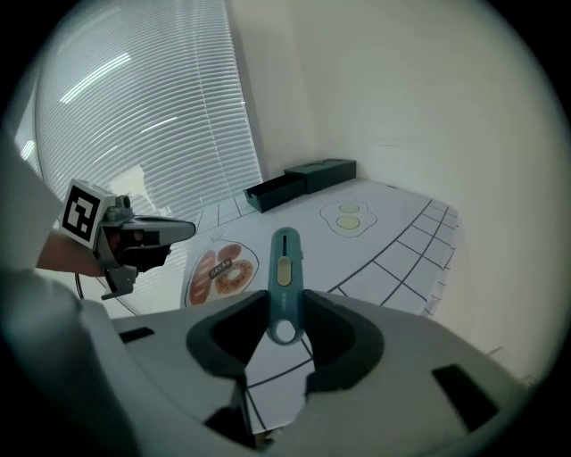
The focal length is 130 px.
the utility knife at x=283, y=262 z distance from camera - 10.6 cm
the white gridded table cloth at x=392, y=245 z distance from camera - 18.2 cm
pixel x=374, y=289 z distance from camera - 13.7 cm
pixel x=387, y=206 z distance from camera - 27.3 cm
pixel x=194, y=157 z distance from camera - 43.6 cm
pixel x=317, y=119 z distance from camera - 50.4 cm
